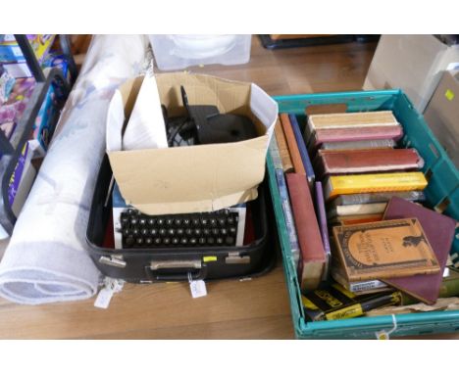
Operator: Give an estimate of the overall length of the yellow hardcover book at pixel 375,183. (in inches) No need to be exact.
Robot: 8 inches
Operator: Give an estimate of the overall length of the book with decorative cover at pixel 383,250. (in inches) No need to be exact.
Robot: 8 inches
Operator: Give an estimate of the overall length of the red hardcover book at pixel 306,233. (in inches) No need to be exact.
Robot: 9 inches
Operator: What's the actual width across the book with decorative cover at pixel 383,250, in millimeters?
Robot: 113 millimeters
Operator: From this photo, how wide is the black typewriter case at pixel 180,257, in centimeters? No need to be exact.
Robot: 39 centimeters
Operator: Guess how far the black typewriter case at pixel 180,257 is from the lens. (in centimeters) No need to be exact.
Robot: 94 centimeters
